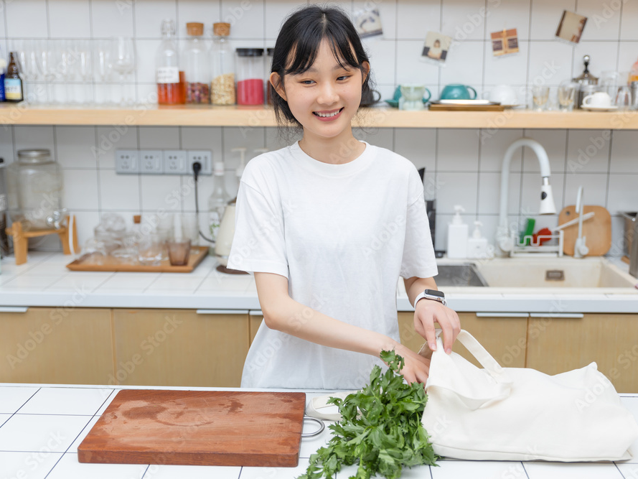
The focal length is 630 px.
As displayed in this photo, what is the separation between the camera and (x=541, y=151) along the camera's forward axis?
2.18m

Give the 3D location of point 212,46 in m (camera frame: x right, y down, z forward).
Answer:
(-0.39, -0.72, 2.32)

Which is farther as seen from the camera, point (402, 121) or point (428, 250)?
point (402, 121)

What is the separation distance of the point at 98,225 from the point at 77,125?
1.30ft

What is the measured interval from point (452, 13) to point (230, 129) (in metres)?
0.94

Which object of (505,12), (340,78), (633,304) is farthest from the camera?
(505,12)

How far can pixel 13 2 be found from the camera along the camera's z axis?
2356 millimetres

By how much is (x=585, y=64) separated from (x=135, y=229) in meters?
1.81

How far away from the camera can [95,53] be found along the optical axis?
235cm

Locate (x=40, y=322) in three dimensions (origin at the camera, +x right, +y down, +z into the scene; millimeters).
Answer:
(-897, 268, 2021)

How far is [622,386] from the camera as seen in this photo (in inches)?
78.7

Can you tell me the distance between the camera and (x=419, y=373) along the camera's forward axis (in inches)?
41.4

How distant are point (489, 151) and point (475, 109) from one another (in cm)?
35

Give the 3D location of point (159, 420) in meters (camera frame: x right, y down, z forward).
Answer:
(-0.27, 0.31, 1.06)

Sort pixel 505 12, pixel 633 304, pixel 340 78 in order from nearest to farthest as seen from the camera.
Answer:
pixel 340 78, pixel 633 304, pixel 505 12

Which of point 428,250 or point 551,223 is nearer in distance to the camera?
point 428,250

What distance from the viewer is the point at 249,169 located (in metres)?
1.28

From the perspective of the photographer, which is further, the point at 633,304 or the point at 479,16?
the point at 479,16

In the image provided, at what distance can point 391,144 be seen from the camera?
241 cm

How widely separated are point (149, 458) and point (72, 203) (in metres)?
1.73

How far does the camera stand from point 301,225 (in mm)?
1264

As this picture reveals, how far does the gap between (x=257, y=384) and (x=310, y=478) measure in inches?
18.9

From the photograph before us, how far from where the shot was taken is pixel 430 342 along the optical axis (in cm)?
106
